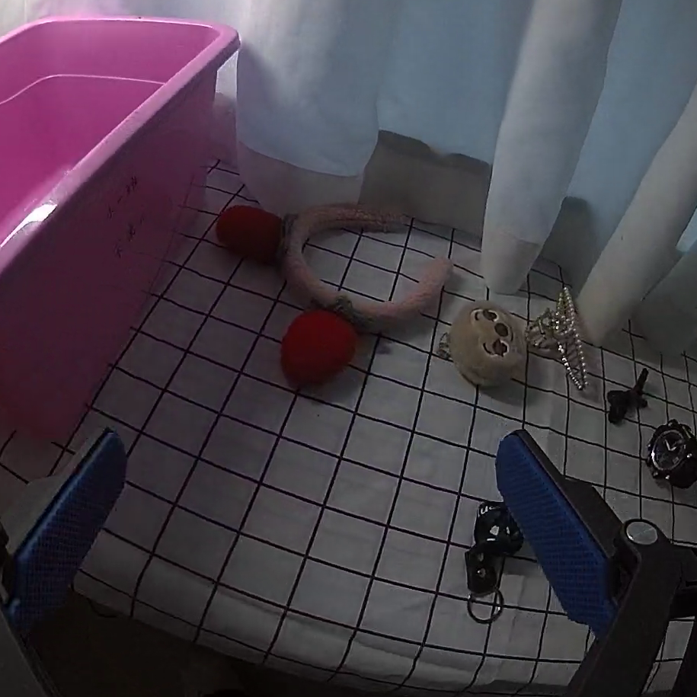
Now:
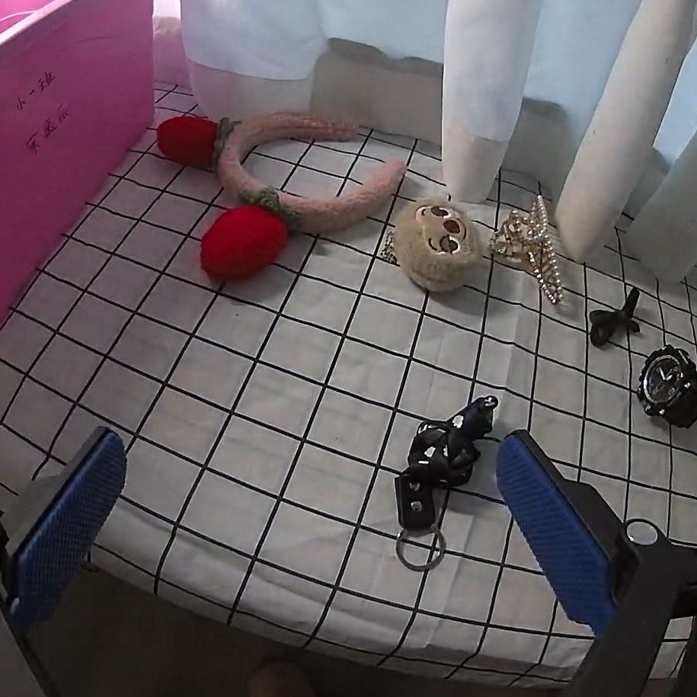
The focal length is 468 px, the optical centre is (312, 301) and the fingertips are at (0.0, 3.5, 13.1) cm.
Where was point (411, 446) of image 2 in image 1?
[475, 525]
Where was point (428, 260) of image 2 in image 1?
[484, 364]
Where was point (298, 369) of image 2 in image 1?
[378, 463]
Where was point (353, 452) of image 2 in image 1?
[429, 532]
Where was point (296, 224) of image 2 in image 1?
[364, 326]
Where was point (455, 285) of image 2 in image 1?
[503, 380]
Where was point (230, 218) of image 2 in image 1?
[306, 322]
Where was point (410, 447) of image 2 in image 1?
[474, 525]
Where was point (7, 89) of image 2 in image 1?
[102, 199]
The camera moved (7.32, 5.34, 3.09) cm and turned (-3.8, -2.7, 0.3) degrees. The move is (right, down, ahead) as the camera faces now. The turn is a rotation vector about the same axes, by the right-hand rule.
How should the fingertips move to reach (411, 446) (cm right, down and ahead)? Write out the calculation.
Same point in image 1: (475, 525)
Lens distortion: too large to triangulate
Estimated depth ≈ 26.6 cm
Right of the camera ≈ 5.9 cm
Down from the camera ≈ 8.7 cm
Offset = (right, down, depth) − fingertips = (5.9, 8.7, 26.6) − (0.0, 3.5, 13.1) = (5.9, 5.2, 13.5) cm
Would the fingertips close on that exact spot? no
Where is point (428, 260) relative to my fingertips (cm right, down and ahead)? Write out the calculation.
Same point in image 1: (484, 364)
Lens distortion: too large to triangulate
Estimated depth ≈ 31.9 cm
Right of the camera ≈ 8.1 cm
Down from the camera ≈ -2.8 cm
Offset = (right, down, depth) − fingertips = (8.1, -2.8, 31.9) − (0.0, 3.5, 13.1) = (8.1, -6.3, 18.8) cm
Would the fingertips close on that exact spot? no
